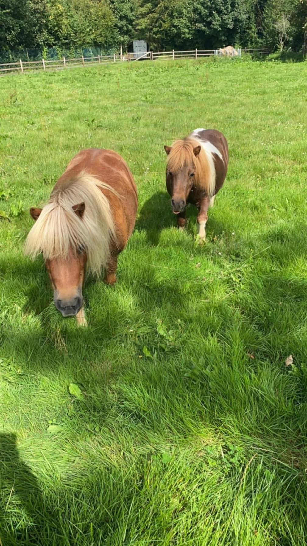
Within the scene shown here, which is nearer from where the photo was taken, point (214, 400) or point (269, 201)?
point (214, 400)

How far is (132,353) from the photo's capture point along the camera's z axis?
8.55ft

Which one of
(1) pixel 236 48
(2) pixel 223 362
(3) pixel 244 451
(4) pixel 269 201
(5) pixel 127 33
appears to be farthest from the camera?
(5) pixel 127 33

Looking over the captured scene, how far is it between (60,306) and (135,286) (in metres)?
1.20

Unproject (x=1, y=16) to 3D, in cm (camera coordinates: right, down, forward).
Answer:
(-1698, -2862, 3425)

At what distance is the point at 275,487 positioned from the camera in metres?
1.63

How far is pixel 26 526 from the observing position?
1576mm

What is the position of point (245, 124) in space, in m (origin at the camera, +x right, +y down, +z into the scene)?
(2.85, -4.61, 9.53)

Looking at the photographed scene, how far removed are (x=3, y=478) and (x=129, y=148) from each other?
7.39 metres

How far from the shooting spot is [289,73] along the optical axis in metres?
20.0

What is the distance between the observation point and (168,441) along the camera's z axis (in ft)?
6.23

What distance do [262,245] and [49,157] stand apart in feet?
18.4

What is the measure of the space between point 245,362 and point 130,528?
132 centimetres

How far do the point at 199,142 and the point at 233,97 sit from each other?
11.2 m

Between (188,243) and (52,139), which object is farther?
(52,139)

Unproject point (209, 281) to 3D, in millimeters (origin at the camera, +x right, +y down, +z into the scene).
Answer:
(626, 96, 3451)

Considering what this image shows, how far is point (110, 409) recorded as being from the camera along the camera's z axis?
2.13 meters

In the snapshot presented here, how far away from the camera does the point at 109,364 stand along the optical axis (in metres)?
2.48

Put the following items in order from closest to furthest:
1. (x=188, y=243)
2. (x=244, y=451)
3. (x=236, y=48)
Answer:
(x=244, y=451)
(x=188, y=243)
(x=236, y=48)

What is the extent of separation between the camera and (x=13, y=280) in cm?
340

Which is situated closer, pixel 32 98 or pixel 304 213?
pixel 304 213

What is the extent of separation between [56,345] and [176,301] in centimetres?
124

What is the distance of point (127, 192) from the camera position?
3549 mm
